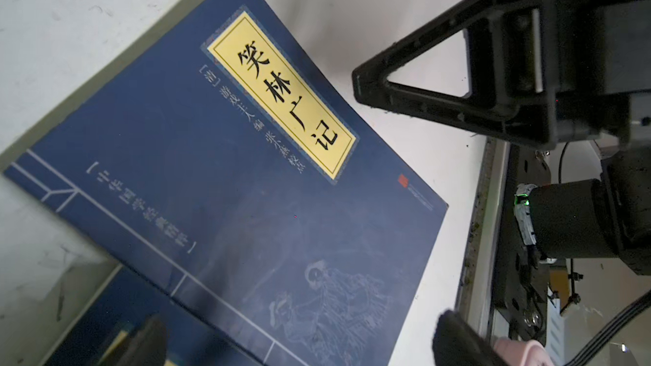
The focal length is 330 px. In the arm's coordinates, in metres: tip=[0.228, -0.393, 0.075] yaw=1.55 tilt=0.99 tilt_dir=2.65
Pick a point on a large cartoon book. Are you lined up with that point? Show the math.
Large cartoon book: pixel (214, 167)
Spot straight below the gripper: (223, 315)
Offset right in the picture: about -0.009 m
Offset up in the picture: about 0.056 m
Picture right, in the arm's axes = (cos(yaw), sin(yaw)) = (cos(1.55), sin(1.55)) = (0.021, 1.000)
Picture up, in the arm's axes = (-sin(yaw), cos(yaw)) = (-1.000, 0.021)
Move = offset right * picture right + offset up * picture up = -0.009 * (0.021, 1.000) + 0.056 * (-1.000, 0.021) = (-0.056, -0.008) m
New position = tip + move = (0.228, -0.393) + (-0.056, -0.008) = (0.172, -0.401) m
Length of the move = sqrt((-0.056)^2 + (-0.008)^2) = 0.057 m
Lined up (within 0.02 m)? 0.057 >= 0.02, so no
